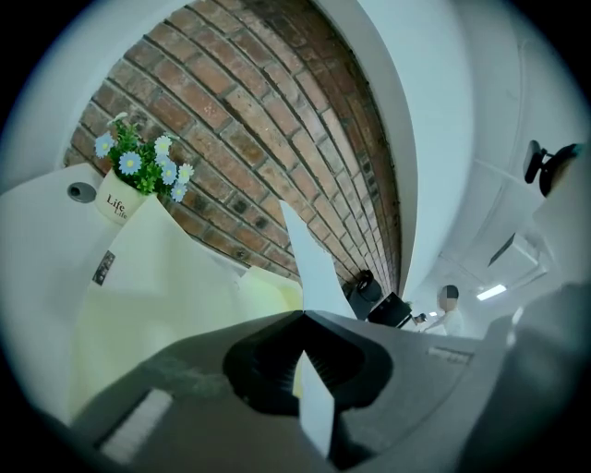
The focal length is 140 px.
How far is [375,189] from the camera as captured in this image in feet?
1.778

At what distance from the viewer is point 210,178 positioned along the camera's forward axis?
11.02 inches

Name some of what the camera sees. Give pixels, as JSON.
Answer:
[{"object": "tray", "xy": [167, 306]}, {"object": "thin white blade", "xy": [309, 269]}]

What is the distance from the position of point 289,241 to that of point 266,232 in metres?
0.095

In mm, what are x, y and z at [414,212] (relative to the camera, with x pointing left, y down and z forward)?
(-561, -129, 557)

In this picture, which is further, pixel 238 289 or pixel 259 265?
pixel 259 265

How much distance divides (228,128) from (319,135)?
23.5 centimetres

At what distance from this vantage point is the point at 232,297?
0.302 m

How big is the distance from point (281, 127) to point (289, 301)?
525 mm

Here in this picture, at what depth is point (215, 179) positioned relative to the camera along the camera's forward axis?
287 mm

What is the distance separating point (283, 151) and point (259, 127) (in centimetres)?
8.2

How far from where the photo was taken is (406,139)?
0.321 m

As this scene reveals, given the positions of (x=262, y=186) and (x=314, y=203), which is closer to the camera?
(x=262, y=186)

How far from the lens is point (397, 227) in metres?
0.818

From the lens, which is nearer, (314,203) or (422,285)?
(314,203)

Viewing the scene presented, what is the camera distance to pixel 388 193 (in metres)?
0.595

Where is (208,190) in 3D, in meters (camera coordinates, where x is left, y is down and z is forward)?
(0.214, -0.115, 0.291)

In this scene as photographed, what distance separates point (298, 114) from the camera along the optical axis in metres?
0.285
